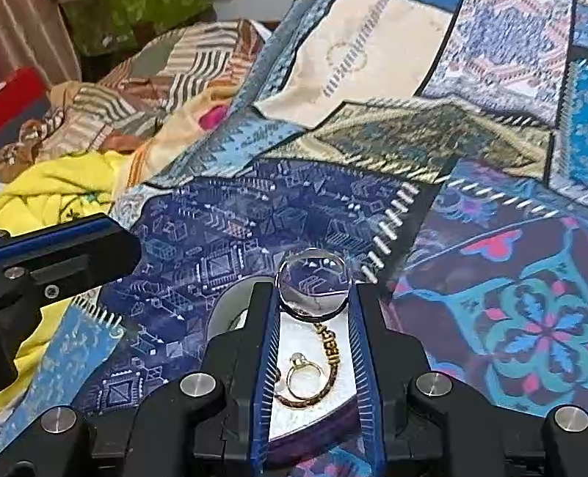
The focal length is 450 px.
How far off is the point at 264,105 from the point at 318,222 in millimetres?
233

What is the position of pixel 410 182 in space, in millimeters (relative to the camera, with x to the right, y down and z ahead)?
(80, -38, 304)

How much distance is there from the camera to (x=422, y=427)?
0.07 meters

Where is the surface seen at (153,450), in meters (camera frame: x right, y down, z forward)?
(-0.023, 0.035, 0.066)

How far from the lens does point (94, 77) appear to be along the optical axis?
1659 millimetres

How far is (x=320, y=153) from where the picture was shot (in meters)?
0.36

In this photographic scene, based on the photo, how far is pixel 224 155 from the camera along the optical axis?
41.4cm

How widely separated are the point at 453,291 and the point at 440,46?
0.42m

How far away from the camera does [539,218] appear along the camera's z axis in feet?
0.87

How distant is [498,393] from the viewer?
0.21 m

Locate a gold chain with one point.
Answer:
[330,348]

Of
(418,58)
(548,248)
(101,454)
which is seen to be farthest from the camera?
(418,58)

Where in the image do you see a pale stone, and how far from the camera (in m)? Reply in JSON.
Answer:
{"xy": [302, 374], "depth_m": 0.224}

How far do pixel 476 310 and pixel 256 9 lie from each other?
170.5 cm

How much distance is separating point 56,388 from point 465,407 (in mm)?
361

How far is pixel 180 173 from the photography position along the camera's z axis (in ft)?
1.40

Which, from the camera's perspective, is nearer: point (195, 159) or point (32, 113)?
point (195, 159)

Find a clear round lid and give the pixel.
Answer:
(310, 283)

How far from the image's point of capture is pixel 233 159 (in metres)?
0.39

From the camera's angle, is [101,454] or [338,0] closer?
[101,454]
